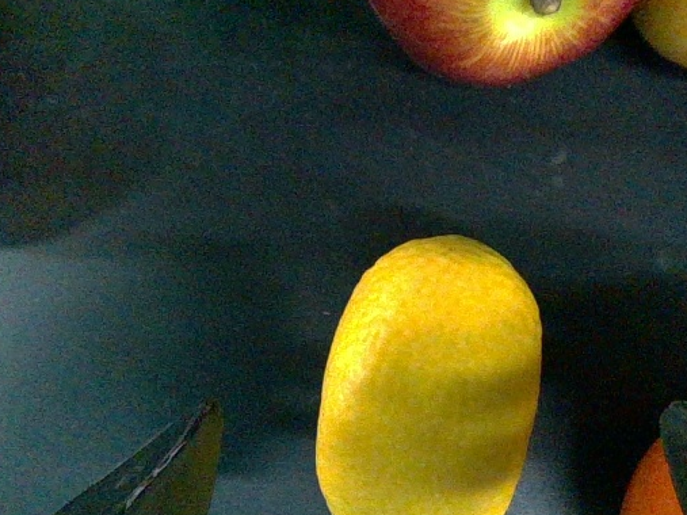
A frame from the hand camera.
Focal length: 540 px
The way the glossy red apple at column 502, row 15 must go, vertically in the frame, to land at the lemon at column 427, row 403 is down.
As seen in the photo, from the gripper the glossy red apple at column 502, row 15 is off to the right.
